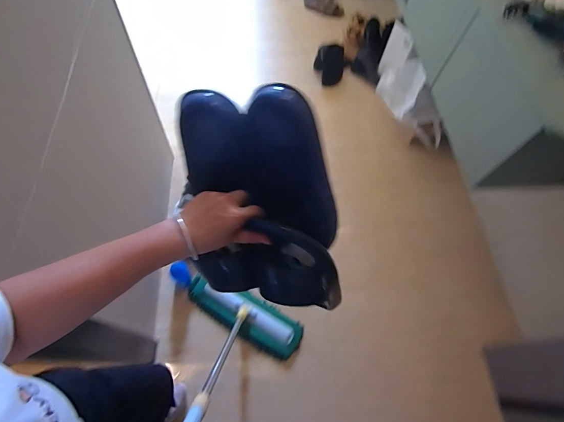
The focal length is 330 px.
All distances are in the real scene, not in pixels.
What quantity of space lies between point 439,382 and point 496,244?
61.5cm

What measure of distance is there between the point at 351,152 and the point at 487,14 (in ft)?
2.97

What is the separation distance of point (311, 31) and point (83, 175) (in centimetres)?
203.8

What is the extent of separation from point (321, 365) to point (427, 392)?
0.44 m

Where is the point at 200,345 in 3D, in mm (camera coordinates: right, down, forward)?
(-316, 522, 1283)

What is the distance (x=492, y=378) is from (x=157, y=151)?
57.68 inches

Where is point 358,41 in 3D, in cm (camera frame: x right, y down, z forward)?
(45.2, -100.3, 193.0)

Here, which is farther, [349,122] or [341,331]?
[349,122]

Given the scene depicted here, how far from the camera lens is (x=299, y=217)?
451 mm

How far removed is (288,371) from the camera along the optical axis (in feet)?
4.21

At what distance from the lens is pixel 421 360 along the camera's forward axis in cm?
137.1

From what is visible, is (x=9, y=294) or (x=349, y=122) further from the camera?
(x=349, y=122)

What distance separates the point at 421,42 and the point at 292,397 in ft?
5.53

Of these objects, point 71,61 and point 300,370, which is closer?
point 71,61

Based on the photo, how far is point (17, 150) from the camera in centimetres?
73.2

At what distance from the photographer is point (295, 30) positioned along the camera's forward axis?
2374mm

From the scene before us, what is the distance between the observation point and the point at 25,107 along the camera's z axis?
2.202 feet

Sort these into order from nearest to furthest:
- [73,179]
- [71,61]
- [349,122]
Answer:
[71,61]
[73,179]
[349,122]

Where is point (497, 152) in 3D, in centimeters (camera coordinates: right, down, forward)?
(69.5, -19.1, 108.5)

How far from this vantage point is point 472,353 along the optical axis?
4.487 ft

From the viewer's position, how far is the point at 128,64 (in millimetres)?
864

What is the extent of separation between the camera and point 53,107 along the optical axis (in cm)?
69.9

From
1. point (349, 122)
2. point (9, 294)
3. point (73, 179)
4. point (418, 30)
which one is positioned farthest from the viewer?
point (349, 122)
